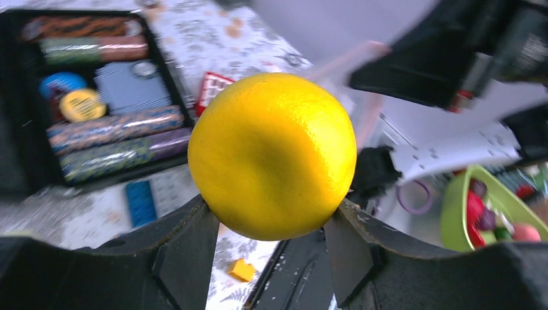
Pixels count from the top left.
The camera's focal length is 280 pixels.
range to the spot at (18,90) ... 36 cm
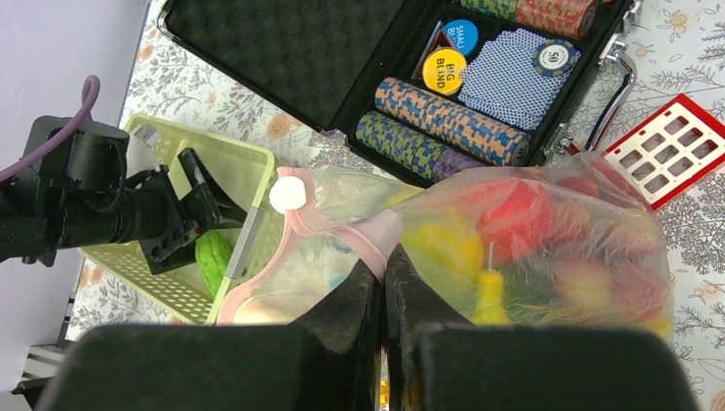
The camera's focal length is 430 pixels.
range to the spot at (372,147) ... 47 cm
